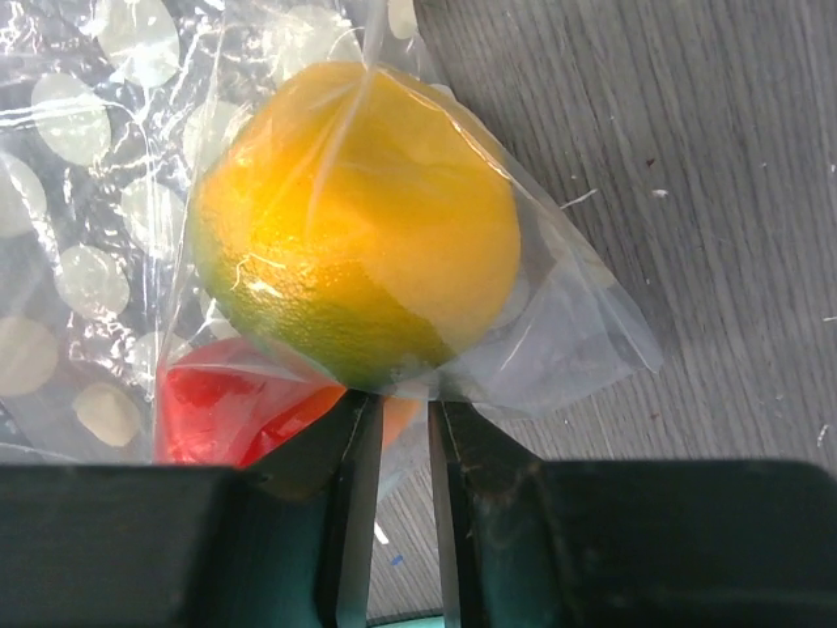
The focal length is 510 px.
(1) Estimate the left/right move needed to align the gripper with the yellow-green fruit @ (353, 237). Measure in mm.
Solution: 10 mm left
